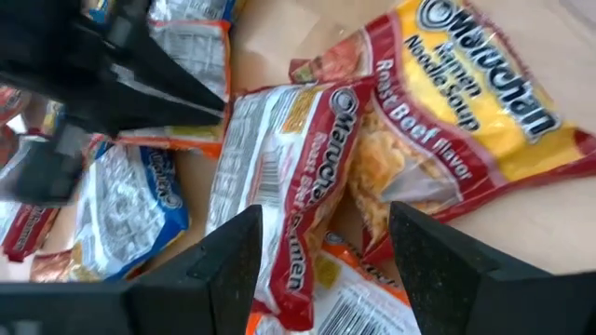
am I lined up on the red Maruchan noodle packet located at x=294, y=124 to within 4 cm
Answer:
yep
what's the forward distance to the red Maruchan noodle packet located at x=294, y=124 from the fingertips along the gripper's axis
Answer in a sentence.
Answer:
For the fingertips to be even with the red Maruchan noodle packet located at x=294, y=124, the arm must advance 2.3 in.
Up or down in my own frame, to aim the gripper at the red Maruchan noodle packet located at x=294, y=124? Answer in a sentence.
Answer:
In the gripper's own frame, pointing straight at the red Maruchan noodle packet located at x=294, y=124 requires the gripper to move up.
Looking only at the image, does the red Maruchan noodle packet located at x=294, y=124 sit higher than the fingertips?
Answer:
Yep.
